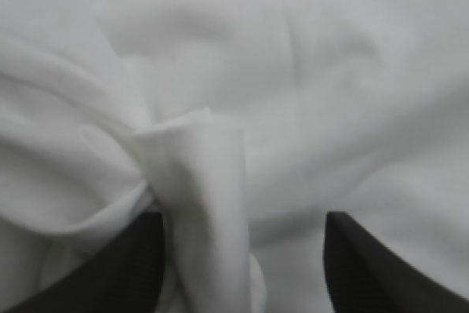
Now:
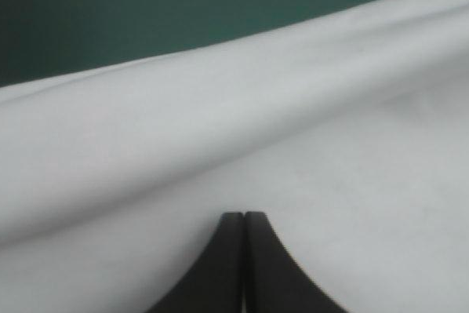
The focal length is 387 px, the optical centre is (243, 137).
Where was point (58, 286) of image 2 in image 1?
out of view
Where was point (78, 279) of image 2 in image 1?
out of view
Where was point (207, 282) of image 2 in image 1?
on the gripper
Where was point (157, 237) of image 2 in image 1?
out of view
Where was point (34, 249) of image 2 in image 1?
out of view
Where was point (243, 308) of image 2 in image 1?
on the gripper
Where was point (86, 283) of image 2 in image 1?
out of view
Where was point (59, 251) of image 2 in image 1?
out of view
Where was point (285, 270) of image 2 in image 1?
on the gripper
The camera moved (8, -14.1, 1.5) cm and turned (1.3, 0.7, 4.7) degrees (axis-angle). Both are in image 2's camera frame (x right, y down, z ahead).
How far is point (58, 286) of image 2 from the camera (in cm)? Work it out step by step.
Match in image 1: out of view, so can't triangulate
Estimated depth ≈ 11.5 cm
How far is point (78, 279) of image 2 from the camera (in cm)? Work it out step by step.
Match in image 1: out of view, so can't triangulate
Estimated depth ≈ 11.6 cm
